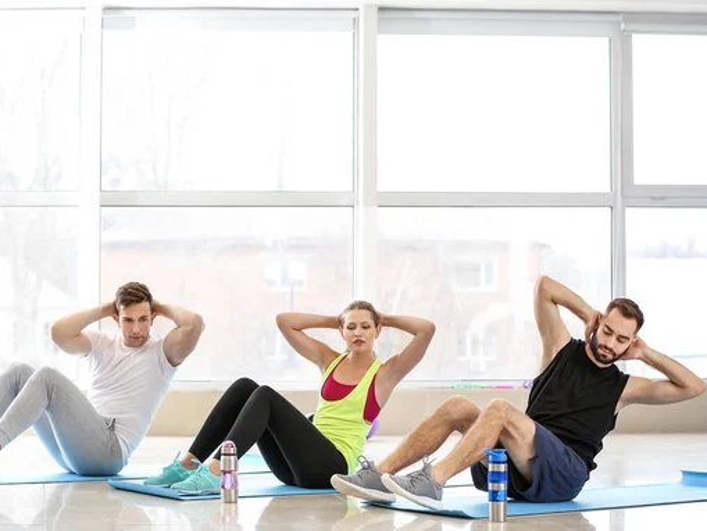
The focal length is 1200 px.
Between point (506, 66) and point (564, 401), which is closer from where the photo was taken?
point (564, 401)

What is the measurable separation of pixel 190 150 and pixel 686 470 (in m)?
3.95

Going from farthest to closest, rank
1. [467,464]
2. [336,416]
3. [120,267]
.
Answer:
[120,267], [336,416], [467,464]

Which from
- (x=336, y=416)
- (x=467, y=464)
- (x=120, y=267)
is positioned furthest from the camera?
(x=120, y=267)

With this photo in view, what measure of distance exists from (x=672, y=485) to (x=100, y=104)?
4.45 meters

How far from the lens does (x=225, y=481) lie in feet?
14.4

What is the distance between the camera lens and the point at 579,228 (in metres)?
8.28

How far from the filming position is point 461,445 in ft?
13.5

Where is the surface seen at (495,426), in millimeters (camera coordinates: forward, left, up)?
(4132, -487, -552)

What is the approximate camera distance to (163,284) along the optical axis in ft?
26.2

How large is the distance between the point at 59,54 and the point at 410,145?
2.42m

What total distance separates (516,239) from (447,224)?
48 cm

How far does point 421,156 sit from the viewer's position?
320 inches

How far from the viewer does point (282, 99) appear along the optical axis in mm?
8070

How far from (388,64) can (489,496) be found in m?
4.52

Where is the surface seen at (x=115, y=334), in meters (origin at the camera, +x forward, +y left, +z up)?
(5.50, 1.09, -0.32)

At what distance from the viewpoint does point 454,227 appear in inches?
322

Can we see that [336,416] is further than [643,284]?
No

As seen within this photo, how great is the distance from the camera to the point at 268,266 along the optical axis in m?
8.06

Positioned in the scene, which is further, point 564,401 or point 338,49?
point 338,49

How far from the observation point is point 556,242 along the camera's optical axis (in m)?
8.26

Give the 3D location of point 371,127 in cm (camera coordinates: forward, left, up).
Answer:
(793, -12, 91)

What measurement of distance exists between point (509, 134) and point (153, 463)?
358 centimetres
